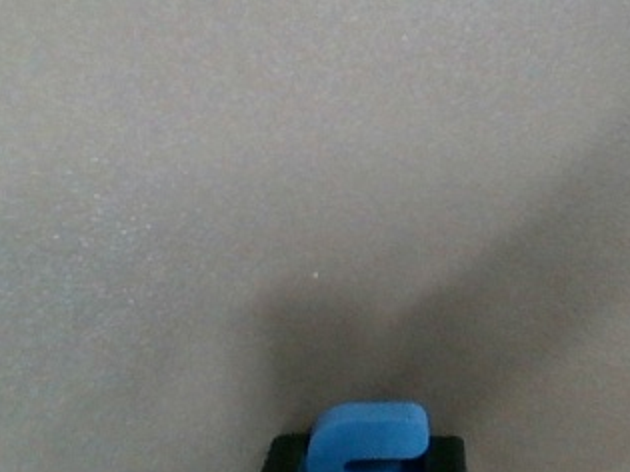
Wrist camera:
[request] In the actual world, the spot at pixel (159, 257) is how far from the spot at pixel (205, 67)? No need to be exact.
[reply] 38 millimetres
[request] Is the spot at pixel (187, 423) in excess of 70 millimetres from the lens?
[reply] yes
[request] Find the depth of the spot at pixel (17, 17). No need to be exact.
[reply] 149 millimetres
[request] How far does the camera sit from the spot at pixel (205, 67)? No need to be exact.
[reply] 146 millimetres
[request] I'd like the distance from the camera to the spot at pixel (143, 339). No need to be exact.
[reply] 160 millimetres
